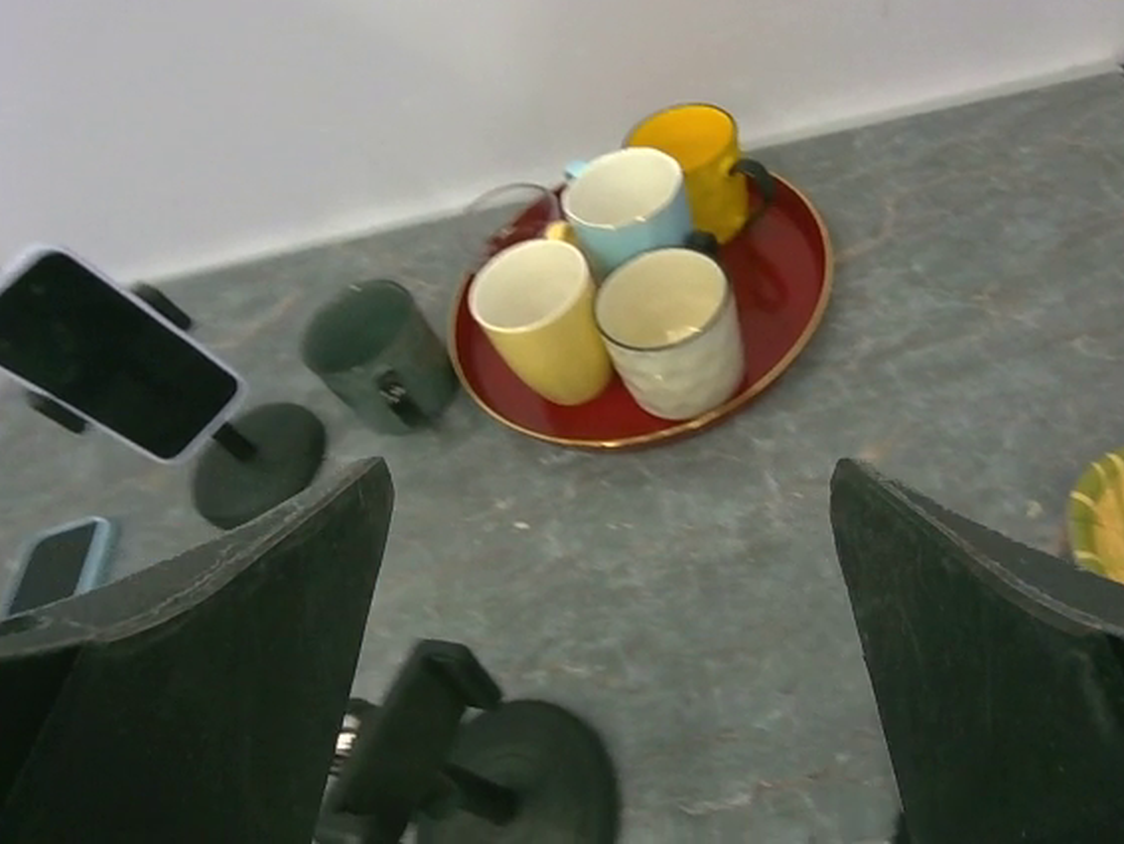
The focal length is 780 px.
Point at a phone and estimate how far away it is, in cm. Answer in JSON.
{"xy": [68, 332], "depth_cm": 43.9}
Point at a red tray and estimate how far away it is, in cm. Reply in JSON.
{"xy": [777, 263], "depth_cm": 60.0}
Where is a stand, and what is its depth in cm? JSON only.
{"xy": [517, 775], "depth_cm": 40.7}
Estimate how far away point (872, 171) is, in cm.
64.1
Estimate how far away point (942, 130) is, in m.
0.650
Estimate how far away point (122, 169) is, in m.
0.767
